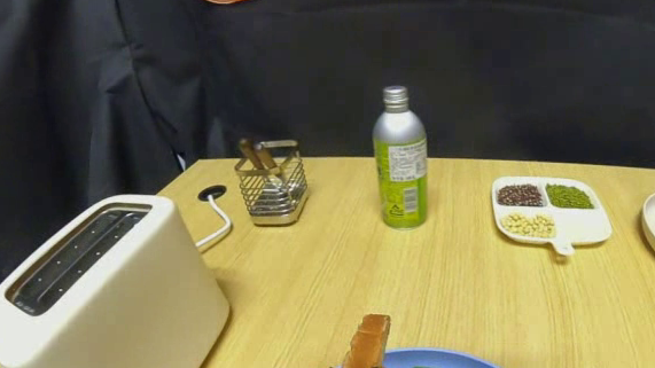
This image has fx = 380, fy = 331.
Query: How far is the white toaster seen at column 104, row 315 from where the picture was taken in millimeters? Use a full sentence.
Result: The white toaster seen at column 104, row 315 is at a depth of 205 millimeters.
Query: Tell me how far it is between the round wooden table seen at column 415, row 286 and the metal bottle seen at column 400, row 159. In millimeters, please. Use a full sentence.
Result: The straight-line distance between the round wooden table seen at column 415, row 286 and the metal bottle seen at column 400, row 159 is 164 millimeters.
Query: Say whether pixel column 313, row 264 sits closer to the lens than pixel column 71, row 252 does.
Result: no
